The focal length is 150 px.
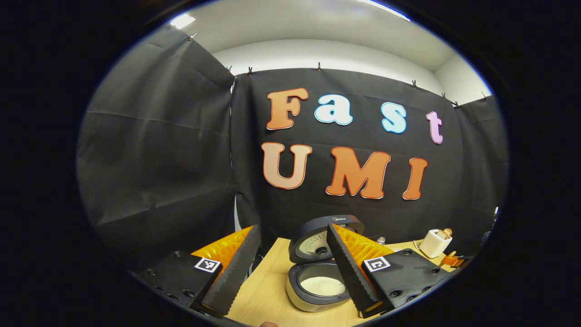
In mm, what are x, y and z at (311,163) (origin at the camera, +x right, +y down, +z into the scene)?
(126, -3, 849)

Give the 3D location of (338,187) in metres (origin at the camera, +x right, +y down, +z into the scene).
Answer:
(0.283, 0.153, 0.802)

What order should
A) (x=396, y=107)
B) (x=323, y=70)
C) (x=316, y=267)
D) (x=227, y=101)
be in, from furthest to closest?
(x=227, y=101)
(x=323, y=70)
(x=396, y=107)
(x=316, y=267)

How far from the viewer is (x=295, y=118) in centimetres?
88.4

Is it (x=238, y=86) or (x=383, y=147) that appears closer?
(x=383, y=147)

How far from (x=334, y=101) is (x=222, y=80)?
2.705 ft

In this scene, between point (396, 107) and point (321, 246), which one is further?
point (396, 107)

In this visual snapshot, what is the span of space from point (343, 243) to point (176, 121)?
772 millimetres

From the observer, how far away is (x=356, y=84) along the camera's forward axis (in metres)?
0.782

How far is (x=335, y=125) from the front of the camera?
2.687 feet

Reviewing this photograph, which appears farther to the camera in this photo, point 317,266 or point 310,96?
point 310,96

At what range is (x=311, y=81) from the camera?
860 millimetres

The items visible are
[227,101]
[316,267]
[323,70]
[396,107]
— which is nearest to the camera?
[316,267]

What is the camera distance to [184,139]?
572mm

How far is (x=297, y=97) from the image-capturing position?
2.901 feet

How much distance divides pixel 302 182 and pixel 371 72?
3.562 ft

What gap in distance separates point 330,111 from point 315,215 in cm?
74.9

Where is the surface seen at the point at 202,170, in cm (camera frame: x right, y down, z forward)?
(-48.6, 4.0, 70.2)

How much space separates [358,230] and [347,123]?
690 mm

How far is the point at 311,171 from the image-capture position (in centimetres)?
85.1

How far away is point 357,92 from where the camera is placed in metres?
0.782

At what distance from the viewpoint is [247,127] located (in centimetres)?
98.7

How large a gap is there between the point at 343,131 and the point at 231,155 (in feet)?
2.555
